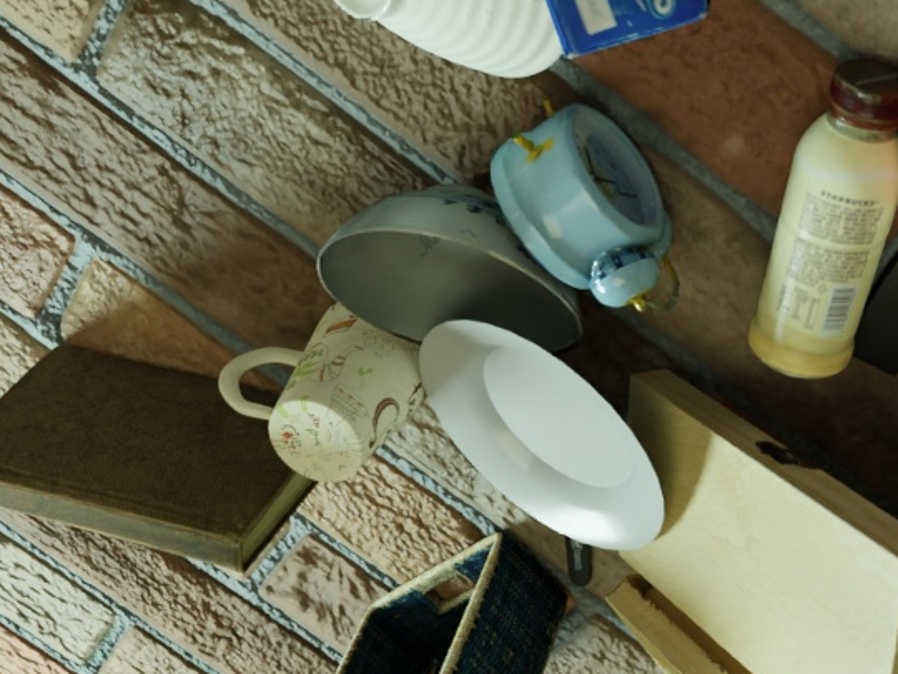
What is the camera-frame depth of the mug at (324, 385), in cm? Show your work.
Opposite edges: (416, 344), (291, 469)
Actual span across the line of sight ~ 10.6 cm
Span in the image = sqrt((416 - 291)**2 + (469 - 344)**2) = 177 px
Focal length ~ 1530 px
Depth = focal length * actual span / span in the image = 1530 * 10.6 / 177 = 91.6 cm
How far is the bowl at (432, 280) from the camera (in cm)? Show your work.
Opposite edges: (317, 275), (576, 298)
Actual span across the line of sight ~ 14.2 cm
Span in the image = sqrt((576 - 317)**2 + (298 - 275)**2) = 260 px
Depth = focal length * actual span / span in the image = 1530 * 14.2 / 260 = 83.6 cm
